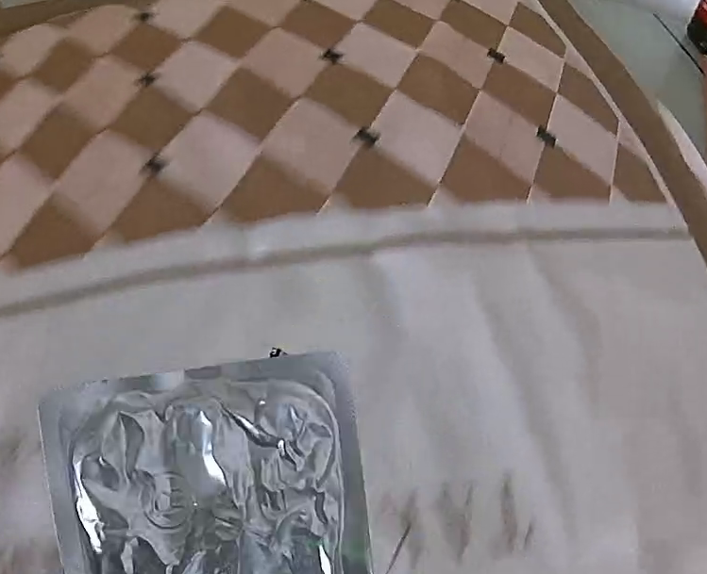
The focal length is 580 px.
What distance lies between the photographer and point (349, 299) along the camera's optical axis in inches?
10.17

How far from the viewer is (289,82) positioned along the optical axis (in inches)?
13.14

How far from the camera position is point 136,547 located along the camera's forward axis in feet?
0.311

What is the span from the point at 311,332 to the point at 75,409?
15.0cm

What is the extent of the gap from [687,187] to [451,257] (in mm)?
193

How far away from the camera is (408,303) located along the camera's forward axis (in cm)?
26.0

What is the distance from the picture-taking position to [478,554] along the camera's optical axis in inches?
8.19

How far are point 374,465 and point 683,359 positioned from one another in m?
0.176

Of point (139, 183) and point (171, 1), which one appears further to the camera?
point (171, 1)

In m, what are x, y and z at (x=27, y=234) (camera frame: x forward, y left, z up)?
(0.265, 0.162, 0.034)

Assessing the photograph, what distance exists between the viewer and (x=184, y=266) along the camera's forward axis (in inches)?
10.24

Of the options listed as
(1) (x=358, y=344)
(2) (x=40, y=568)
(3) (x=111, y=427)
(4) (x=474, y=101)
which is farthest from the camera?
(4) (x=474, y=101)

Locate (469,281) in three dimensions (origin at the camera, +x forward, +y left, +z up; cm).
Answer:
(27.1, -5.4, 0.4)

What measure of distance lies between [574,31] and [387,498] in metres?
0.388

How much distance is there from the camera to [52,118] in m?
0.312

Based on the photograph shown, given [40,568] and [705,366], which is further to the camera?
[705,366]

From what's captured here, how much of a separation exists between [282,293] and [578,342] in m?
0.139

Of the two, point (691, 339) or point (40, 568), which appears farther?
point (691, 339)

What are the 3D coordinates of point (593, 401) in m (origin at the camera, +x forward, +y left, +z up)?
(0.248, -0.111, -0.045)

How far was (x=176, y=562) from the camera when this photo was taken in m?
0.095

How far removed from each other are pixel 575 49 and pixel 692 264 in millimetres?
188

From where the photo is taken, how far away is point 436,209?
29.1cm

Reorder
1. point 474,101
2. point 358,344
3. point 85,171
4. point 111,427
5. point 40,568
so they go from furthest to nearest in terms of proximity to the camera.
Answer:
point 474,101 → point 85,171 → point 358,344 → point 40,568 → point 111,427
